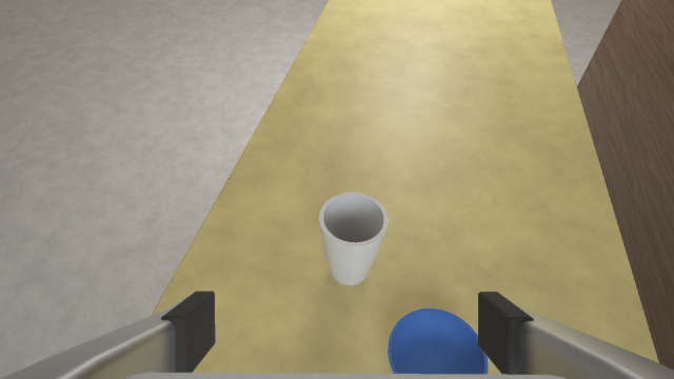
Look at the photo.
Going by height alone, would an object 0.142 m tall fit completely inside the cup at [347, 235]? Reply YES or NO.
NO.
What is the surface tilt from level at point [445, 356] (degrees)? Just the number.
0
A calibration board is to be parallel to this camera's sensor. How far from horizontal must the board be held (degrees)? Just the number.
43
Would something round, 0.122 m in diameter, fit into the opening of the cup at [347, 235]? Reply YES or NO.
NO.
